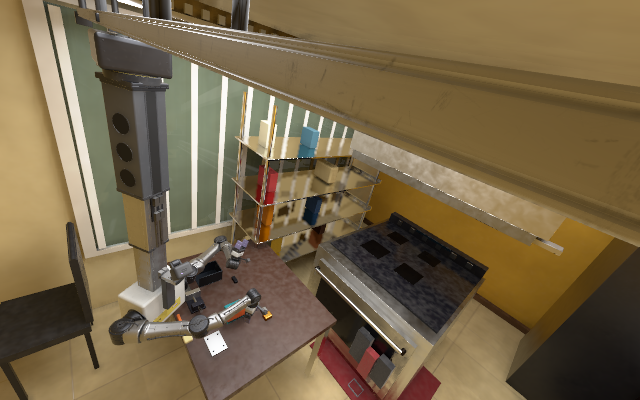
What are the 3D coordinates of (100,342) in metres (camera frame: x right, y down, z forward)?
(-1.893, 1.229, 2.165)

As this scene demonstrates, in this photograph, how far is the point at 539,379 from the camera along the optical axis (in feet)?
8.11

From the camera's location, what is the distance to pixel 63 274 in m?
2.10

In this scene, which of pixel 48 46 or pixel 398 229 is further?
pixel 398 229

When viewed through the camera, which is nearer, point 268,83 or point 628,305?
point 268,83

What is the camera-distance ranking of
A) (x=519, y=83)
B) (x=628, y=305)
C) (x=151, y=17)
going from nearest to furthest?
(x=519, y=83) → (x=151, y=17) → (x=628, y=305)

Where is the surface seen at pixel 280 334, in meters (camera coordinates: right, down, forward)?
(-0.280, 0.953, 1.778)

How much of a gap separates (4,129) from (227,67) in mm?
2255

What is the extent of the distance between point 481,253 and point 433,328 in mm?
2352

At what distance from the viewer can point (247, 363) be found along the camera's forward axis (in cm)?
156.3

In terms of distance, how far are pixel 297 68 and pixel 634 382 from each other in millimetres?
3498

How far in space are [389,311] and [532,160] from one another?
216.7 centimetres

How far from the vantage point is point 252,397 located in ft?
6.77

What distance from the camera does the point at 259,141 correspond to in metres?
2.34

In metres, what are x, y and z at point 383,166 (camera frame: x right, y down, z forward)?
(0.516, -0.272, 2.042)

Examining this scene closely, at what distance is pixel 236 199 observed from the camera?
2.68 m

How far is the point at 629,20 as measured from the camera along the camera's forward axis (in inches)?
22.12

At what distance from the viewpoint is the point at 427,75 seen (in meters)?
0.11

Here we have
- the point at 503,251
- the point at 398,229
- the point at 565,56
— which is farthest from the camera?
the point at 503,251

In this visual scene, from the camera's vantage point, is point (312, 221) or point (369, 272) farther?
point (312, 221)

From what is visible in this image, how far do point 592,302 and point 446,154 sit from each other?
3.14 metres

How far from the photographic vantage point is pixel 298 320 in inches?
75.16

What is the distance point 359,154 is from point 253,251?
1.38 metres
